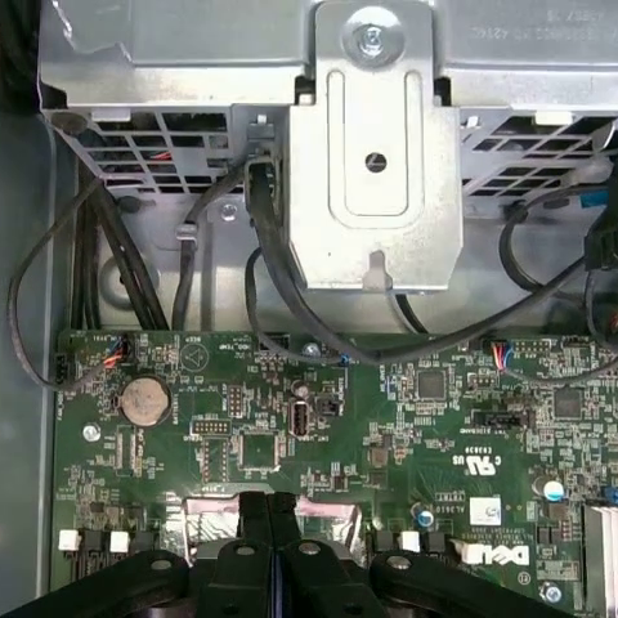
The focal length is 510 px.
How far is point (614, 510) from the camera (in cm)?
20.7
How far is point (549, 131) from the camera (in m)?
0.16
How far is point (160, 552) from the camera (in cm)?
11.0
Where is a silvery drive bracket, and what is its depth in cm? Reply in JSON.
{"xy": [374, 155], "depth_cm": 14.4}
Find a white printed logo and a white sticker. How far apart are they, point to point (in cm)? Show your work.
White printed logo: pixel (489, 558), depth ≈ 21.3 cm
White sticker: pixel (486, 509), depth ≈ 21.4 cm
Difference across the image ≈ 2.0 cm
Depth difference = 21.4 − 21.3 = 0.1 cm
Total distance = √(difference across the image² + depth difference²) = √(2.0² + 0.1²) = 2.0 cm
